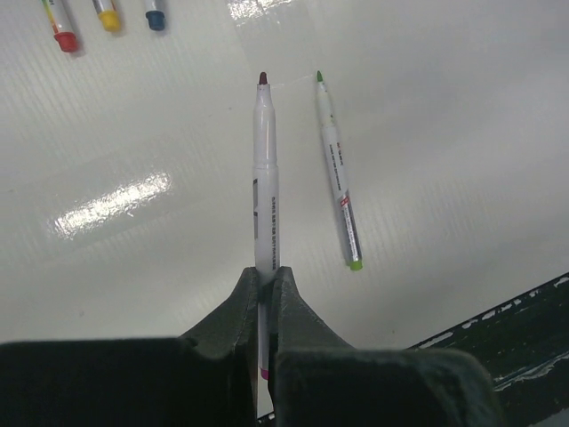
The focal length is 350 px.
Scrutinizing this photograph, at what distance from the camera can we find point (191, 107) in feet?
0.705

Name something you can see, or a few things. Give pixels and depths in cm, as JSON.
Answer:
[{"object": "black rail", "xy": [524, 330], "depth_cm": 27.9}, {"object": "white pen", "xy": [265, 178], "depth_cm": 13.4}, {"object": "green-tipped uncapped pen", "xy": [338, 178], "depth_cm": 22.9}]

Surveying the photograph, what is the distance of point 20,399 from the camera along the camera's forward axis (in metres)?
0.031

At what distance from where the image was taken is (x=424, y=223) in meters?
0.252

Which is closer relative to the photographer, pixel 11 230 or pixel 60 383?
pixel 60 383

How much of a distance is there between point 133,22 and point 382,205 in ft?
0.642

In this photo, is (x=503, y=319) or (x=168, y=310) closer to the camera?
(x=168, y=310)

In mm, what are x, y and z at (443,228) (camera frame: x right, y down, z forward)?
(114, 9, 255)

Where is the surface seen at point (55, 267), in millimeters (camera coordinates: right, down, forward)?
(-148, 32, 216)

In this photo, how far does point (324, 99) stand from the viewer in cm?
22.2

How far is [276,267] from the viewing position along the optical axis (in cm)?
13.8

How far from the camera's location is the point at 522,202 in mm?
262

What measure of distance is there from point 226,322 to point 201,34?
18.8cm

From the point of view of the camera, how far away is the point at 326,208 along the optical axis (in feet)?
0.779

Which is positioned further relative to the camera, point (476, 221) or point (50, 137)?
point (476, 221)

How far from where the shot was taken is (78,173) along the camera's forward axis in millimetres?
210

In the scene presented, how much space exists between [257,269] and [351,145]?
0.131 meters

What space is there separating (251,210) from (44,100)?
0.139m
